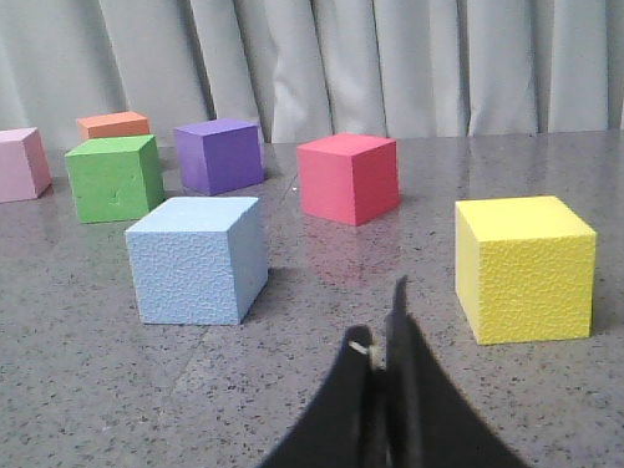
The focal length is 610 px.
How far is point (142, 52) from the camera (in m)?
0.753
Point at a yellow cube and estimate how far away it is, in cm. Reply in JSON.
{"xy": [524, 266], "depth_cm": 30.9}
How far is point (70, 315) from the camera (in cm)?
37.7
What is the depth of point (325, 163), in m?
0.496
